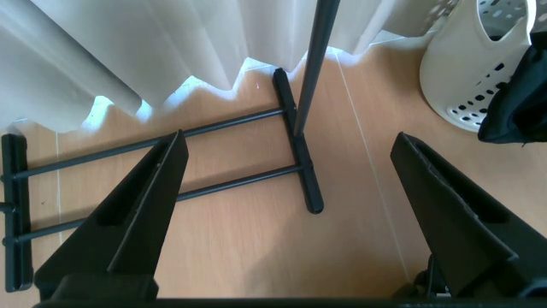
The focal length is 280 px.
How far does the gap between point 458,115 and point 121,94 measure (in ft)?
2.72

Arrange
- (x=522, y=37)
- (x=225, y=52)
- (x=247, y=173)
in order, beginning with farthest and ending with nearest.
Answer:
1. (x=247, y=173)
2. (x=225, y=52)
3. (x=522, y=37)

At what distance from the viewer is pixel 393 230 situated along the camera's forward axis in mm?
698

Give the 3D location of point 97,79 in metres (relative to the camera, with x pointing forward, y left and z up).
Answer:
(0.585, 0.366, 0.157)

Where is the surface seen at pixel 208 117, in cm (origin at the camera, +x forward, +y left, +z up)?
(78.8, 17.4, 10.1)

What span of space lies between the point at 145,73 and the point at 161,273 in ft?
1.57

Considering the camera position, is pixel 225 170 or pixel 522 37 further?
pixel 225 170

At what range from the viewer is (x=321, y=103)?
0.79 m

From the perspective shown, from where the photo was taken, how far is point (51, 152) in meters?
0.77

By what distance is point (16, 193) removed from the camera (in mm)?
722

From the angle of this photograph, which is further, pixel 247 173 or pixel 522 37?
pixel 247 173

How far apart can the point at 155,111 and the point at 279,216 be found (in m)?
0.46

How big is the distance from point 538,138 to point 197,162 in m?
0.71

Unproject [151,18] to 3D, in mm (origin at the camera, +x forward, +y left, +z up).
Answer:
(545, 234, 265)

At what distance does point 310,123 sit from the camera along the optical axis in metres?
0.78

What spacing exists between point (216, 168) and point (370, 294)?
0.49 meters

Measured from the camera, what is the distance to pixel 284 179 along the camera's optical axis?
73.6cm

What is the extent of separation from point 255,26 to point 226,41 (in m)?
0.08

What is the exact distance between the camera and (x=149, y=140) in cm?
75.6

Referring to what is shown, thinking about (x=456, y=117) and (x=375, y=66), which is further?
(x=375, y=66)

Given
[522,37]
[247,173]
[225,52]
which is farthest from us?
[247,173]

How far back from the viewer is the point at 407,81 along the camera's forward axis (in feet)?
2.63

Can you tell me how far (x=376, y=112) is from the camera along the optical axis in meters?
0.78
